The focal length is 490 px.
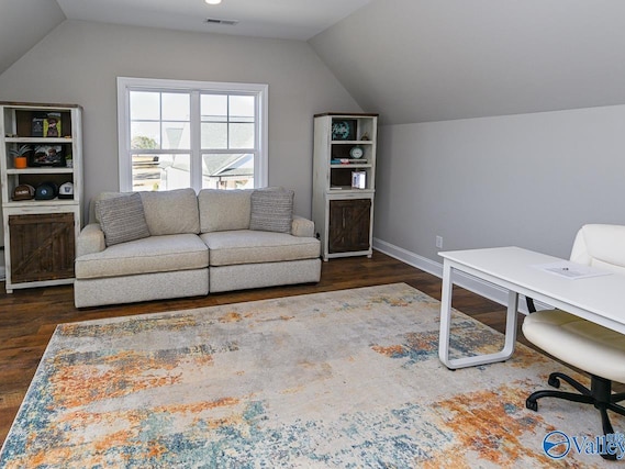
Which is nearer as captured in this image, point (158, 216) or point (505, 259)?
point (505, 259)

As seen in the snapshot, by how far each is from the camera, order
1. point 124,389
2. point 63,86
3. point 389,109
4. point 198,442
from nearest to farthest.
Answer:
point 198,442, point 124,389, point 63,86, point 389,109

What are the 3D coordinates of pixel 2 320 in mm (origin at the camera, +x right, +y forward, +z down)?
(-2309, 3553, 638)

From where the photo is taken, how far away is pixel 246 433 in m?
2.23

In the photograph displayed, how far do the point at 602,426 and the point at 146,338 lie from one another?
105 inches

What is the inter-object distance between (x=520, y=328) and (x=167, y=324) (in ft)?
8.50

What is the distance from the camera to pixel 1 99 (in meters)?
4.37

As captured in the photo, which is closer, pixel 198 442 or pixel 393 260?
pixel 198 442

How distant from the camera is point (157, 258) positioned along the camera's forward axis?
3.97m

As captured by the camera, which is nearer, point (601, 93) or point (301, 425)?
point (301, 425)

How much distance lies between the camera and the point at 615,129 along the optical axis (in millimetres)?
3240

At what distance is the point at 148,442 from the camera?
84.5 inches

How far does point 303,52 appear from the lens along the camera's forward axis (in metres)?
5.57

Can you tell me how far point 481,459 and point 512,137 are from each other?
279 centimetres

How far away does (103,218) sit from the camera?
413cm

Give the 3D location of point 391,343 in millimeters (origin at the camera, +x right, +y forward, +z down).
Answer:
(528, 3276, 729)

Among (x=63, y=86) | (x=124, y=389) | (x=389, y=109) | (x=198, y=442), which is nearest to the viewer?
(x=198, y=442)

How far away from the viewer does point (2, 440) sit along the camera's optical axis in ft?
7.00

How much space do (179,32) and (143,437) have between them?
4155 millimetres

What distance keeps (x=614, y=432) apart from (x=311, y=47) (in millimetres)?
4700

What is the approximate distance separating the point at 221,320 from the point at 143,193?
1749mm

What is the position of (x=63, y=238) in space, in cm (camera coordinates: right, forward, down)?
(-224, 430, 4)

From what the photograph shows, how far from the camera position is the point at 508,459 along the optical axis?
210 centimetres
